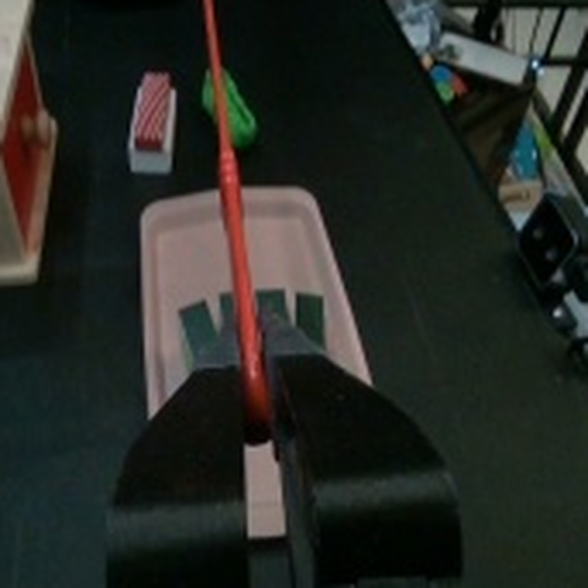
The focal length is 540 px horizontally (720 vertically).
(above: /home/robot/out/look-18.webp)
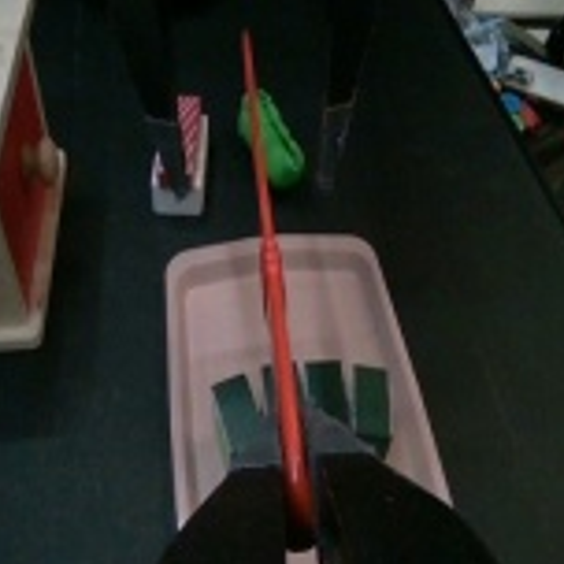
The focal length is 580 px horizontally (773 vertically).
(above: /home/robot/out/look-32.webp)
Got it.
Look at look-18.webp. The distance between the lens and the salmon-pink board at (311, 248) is 410 mm.
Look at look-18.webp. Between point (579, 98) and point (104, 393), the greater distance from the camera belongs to point (579, 98).
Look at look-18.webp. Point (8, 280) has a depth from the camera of 358 mm.
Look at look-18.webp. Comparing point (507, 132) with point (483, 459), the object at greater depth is point (507, 132).
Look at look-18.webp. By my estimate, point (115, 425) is 322 mm from the camera.
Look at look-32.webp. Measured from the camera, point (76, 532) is 282 mm away.
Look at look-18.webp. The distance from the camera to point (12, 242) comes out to 346 mm.
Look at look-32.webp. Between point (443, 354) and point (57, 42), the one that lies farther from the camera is point (57, 42).
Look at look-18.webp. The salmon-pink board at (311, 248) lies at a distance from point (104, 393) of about 170 mm.
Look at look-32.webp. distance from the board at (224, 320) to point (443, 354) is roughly 137 mm
